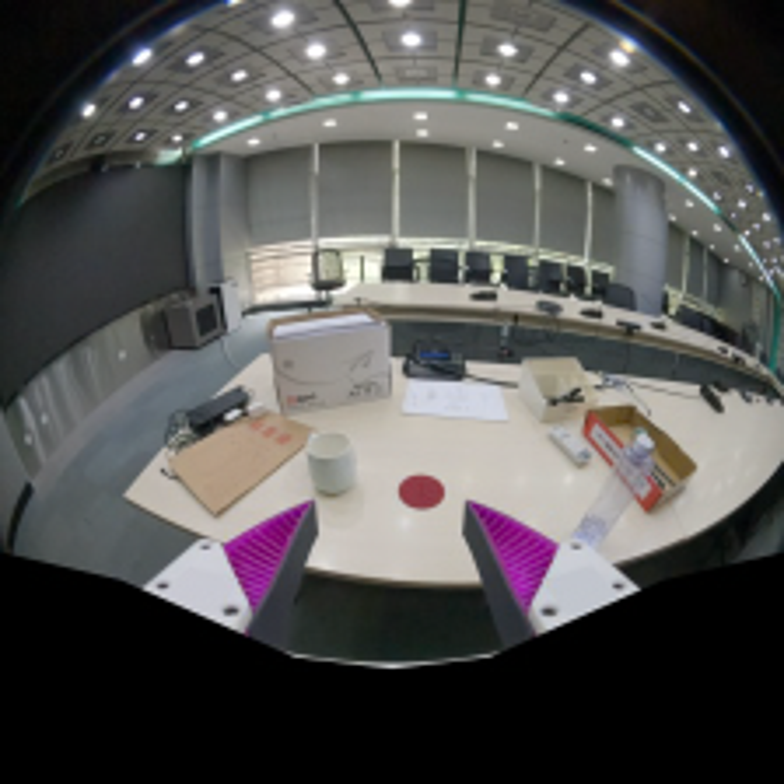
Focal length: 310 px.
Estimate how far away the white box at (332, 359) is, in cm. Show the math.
Actual size ≈ 29.5 cm
Opposite edges: (276, 367), (387, 352)
Apparent size = sqrt((387 - 276)^2 + (367 - 352)^2) = 112 px
Distance from the camera = focal length * actual size / apparent size = 310 * 29.5 / 112 = 81.7 cm
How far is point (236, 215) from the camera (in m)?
3.97
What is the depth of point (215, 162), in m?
3.04
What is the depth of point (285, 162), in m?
3.99
